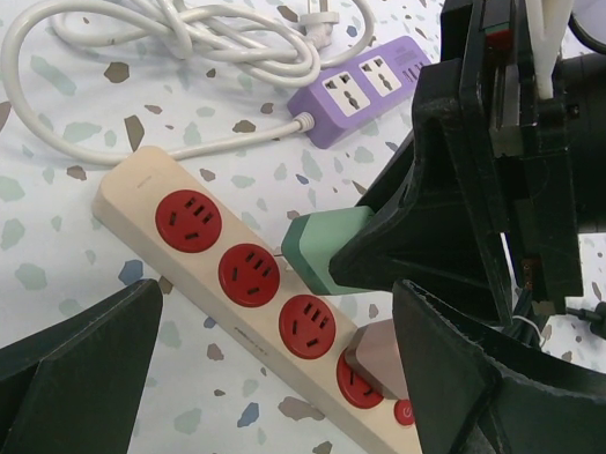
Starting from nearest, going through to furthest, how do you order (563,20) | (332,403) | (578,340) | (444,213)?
(563,20) < (444,213) < (332,403) < (578,340)

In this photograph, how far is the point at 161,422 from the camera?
0.23m

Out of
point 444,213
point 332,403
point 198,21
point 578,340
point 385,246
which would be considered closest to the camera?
point 444,213

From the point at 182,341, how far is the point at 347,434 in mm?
117

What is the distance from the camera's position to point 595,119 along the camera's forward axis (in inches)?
4.71

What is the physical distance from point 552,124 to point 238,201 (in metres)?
0.22

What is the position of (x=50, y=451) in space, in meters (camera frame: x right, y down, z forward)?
(-0.046, 0.041, 0.081)

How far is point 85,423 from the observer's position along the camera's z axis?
9.4 centimetres

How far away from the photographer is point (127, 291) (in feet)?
0.42

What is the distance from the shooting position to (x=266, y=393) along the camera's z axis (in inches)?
10.39

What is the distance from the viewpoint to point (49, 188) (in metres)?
0.24

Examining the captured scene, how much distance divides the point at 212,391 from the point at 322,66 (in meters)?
0.24

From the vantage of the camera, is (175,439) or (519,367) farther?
(175,439)

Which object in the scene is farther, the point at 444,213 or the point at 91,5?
the point at 91,5

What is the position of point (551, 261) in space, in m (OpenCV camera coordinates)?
(0.074, 0.010, 0.135)

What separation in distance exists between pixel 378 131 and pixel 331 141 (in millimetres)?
69

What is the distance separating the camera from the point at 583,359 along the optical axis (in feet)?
1.39

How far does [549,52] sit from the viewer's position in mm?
105

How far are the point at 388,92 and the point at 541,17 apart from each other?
27.8 cm

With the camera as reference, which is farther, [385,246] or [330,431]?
[330,431]

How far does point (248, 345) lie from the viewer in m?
0.26

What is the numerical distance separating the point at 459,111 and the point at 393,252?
0.08 meters

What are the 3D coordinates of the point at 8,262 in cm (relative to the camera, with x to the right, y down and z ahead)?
(-14.7, 1.8, 22.2)
